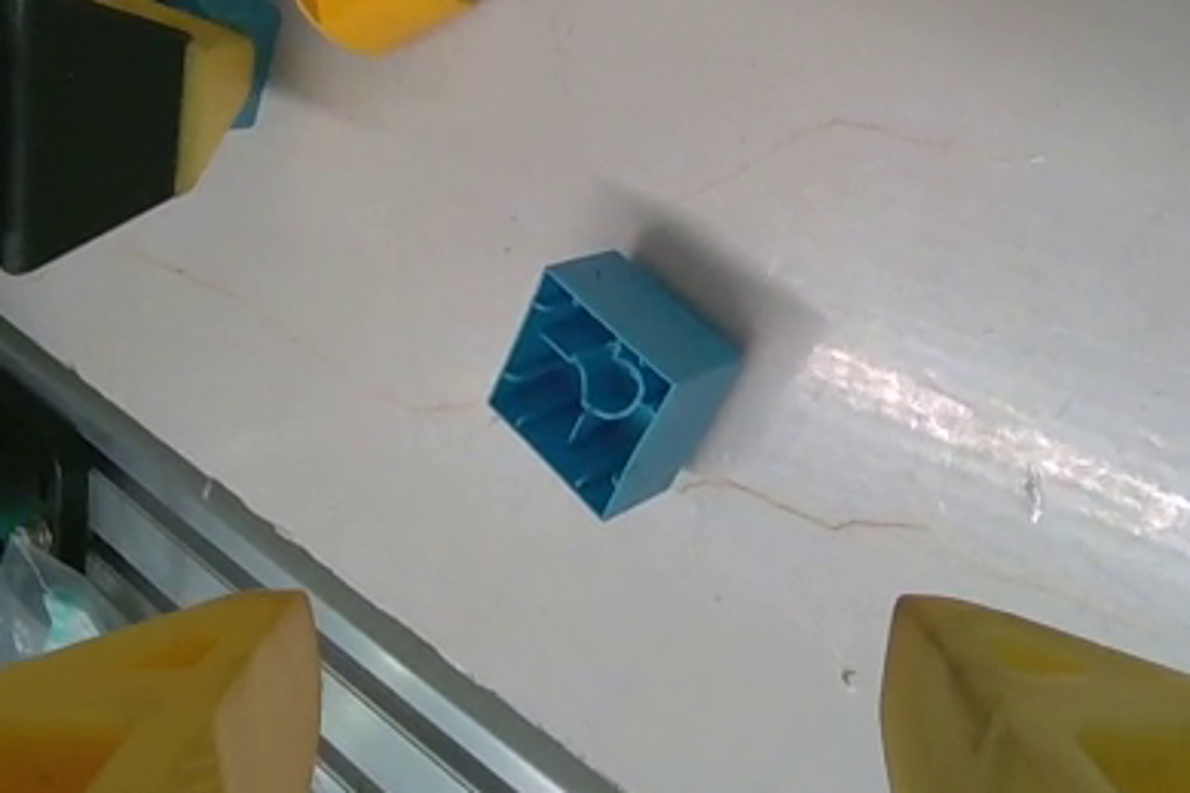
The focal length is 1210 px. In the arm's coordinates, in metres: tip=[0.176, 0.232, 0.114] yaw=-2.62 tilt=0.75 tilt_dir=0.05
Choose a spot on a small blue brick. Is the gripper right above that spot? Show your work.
Small blue brick: pixel (613, 381)
Spot straight below the gripper: (1063, 373)
Offset right in the image ≈ -0.074 m
Offset up in the image ≈ -0.013 m
Image right, in the arm's axes = (cos(yaw), sin(yaw)) = (cos(-2.62), sin(-2.62)) = (-0.867, -0.498)
Image up, in the arm's axes = (-sin(yaw), cos(yaw)) = (0.498, -0.867)
Move = offset right × image right + offset up × image up = -0.074 × (-0.867, -0.498) + (-0.013) × (0.498, -0.867) = (0.058, 0.048) m
Goal = tip + move = (0.176, 0.232) + (0.058, 0.048) = (0.234, 0.280) m
Distance to move = √(0.058² + 0.048²) = 0.075 m
Lined up (within 0.02 m)? 0.075 ≥ 0.02, so no
